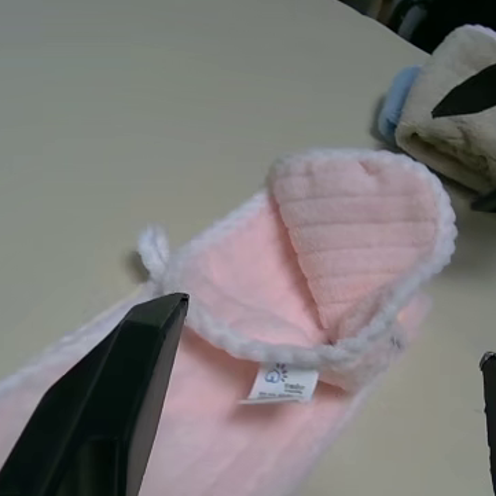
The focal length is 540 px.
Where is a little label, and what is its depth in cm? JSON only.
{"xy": [280, 384], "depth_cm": 23.2}
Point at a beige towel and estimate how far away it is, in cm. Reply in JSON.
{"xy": [493, 140], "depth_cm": 38.6}
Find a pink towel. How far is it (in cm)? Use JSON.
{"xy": [351, 261], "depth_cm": 27.5}
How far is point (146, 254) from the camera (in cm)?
27.4
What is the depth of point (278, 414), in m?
0.248
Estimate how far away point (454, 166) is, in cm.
41.6
